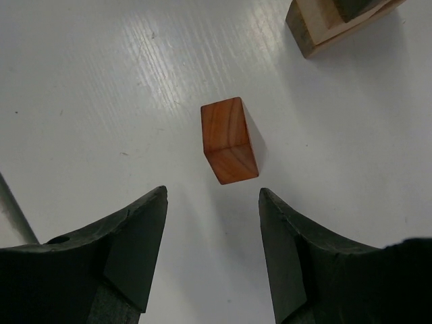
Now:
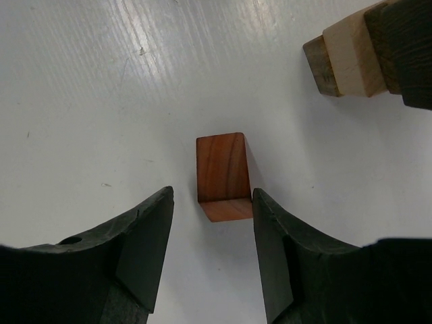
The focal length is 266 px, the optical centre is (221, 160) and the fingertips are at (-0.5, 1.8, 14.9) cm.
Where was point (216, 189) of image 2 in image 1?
[219, 140]
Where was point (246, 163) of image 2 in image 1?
[244, 119]
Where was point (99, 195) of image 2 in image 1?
[118, 164]
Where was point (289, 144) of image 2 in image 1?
[281, 105]
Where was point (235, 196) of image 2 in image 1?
[236, 144]
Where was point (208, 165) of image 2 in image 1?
[212, 125]
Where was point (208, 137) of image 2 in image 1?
[210, 104]
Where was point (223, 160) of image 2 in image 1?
[224, 119]
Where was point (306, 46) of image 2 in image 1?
[287, 17]
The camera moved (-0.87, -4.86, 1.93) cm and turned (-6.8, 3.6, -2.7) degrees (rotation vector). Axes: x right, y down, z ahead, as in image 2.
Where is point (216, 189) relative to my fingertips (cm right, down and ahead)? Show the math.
Match in image 1: (219, 140)
Lens distortion: small
With the camera's turn undone = (219, 140) rotated by (6.8, -3.6, 2.7) degrees = (204, 107)
Parallax in y = 107 - 189 = -82 px
Pixels from centre = 107 - 160 = -53 px
Depth = (focal length * move down - pixels from centre * move ahead) / parallax = (266 * (-4.86) - (-53) * 1.93) / (-82) = (-1292.76 - (-102.29)) / (-82) = -1190.47 / (-82) = 14.5 cm
Right of the camera = (x - centre x) * depth / focal length = (216 - 221) * 14.5 / 266 = -0.3 cm
Down from the camera = (y - centre y) * depth / focal length = (189 - 160) * 14.5 / 266 = 1.6 cm
Offset = (right, down, depth) - fingertips = (-0.3, 1.6, 14.5) - (-0.5, 1.8, 14.9) = (0.2, -0.2, -0.4) cm
Between the fingers? yes
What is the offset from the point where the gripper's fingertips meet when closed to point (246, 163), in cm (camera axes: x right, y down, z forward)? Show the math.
Match in image 1: (244, 119)
Lens distortion: small
With the camera's turn undone = (244, 119) rotated by (6.8, -3.6, 2.7) degrees = (230, 87)
Parallax in y = 87 - 163 = -76 px
Pixels from centre = 87 - 160 = -73 px
Depth = (focal length * move down - pixels from centre * move ahead) / parallax = (266 * (-4.86) - (-73) * 1.93) / (-76) = (-1292.76 - (-140.89)) / (-76) = -1151.87 / (-76) = 15.2 cm
Right of the camera = (x - centre x) * depth / focal length = (246 - 221) * 15.2 / 266 = 1.4 cm
Down from the camera = (y - centre y) * depth / focal length = (163 - 160) * 15.2 / 266 = 0.2 cm
Offset = (right, down, depth) - fingertips = (1.4, 0.2, 15.2) - (-0.5, 1.8, 14.9) = (1.9, -1.6, 0.3) cm
Between the fingers? maybe
